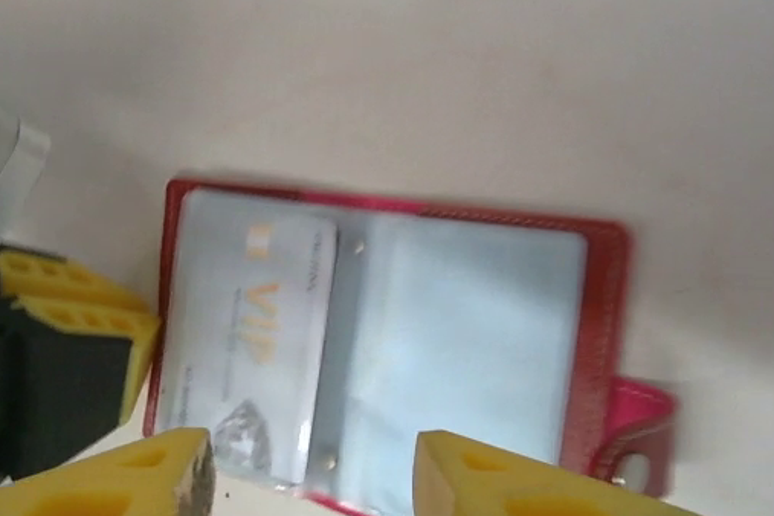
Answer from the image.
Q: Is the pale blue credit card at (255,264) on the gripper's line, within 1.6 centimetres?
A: No
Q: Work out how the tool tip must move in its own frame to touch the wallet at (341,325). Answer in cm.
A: Shift 1.0 centimetres right, 4.2 centimetres down and 9.7 centimetres forward.
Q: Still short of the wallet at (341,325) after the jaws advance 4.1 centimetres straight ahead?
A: Yes
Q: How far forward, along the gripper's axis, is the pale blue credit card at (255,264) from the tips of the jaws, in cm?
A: About 11.4 centimetres along the axis.
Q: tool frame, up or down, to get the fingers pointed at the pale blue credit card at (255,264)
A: It's down.
